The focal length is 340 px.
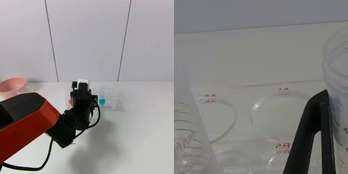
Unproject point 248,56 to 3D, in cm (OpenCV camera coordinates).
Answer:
(-1.0, -2.8, 32.8)

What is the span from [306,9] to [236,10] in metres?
0.07

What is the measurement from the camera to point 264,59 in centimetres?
32.0

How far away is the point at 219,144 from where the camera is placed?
0.26 metres

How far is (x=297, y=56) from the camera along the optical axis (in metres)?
0.32

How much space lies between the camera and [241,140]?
0.26 metres

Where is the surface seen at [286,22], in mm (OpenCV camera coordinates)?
(27, -66, 353)

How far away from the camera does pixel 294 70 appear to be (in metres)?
0.30

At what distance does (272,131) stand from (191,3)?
16.3 centimetres

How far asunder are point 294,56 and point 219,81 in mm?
71

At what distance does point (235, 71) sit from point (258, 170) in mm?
110

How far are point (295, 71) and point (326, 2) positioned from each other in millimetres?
84

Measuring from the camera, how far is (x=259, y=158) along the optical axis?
0.796 ft

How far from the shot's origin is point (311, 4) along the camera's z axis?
33.6cm

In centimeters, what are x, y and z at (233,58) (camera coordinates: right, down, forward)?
(-2.3, -2.6, 33.0)

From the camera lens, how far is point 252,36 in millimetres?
352

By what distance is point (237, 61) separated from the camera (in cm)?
32.6

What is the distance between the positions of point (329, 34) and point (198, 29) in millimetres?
133
